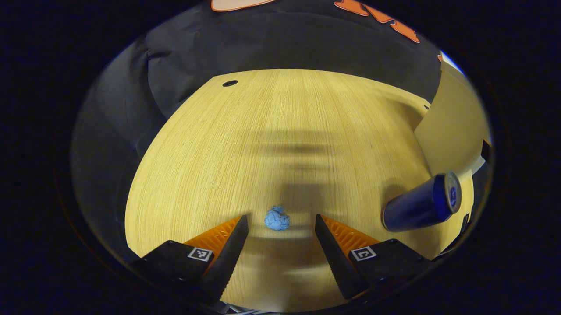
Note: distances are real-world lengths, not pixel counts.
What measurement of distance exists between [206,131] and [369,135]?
11.51 inches

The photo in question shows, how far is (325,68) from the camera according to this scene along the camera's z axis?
1.275 feet

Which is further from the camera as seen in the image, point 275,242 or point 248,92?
point 248,92

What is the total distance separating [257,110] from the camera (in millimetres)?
251

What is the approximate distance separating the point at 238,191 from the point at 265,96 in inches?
9.22

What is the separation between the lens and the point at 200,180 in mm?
173

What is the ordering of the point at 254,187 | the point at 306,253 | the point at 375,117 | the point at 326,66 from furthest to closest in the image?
the point at 326,66, the point at 375,117, the point at 254,187, the point at 306,253

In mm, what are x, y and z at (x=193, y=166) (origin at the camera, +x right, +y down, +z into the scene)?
(-134, 10, 187)

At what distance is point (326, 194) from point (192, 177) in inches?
7.31

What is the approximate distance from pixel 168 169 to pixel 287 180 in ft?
0.668

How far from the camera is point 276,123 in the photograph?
0.745 feet

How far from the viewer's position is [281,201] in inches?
6.12

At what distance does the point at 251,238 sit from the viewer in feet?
0.429

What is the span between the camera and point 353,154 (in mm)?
187

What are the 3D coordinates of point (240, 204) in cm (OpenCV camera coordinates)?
(-4.8, 6.0, 15.4)

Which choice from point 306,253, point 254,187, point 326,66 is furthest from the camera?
point 326,66

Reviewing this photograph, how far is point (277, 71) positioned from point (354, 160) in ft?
1.344

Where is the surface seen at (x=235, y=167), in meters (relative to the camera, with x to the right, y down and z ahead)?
(-0.062, 0.011, 0.183)

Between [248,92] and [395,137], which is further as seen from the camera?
[248,92]

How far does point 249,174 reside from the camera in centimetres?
17.6

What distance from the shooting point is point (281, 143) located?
0.662 ft

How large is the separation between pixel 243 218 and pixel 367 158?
0.620ft

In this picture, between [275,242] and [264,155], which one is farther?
[264,155]
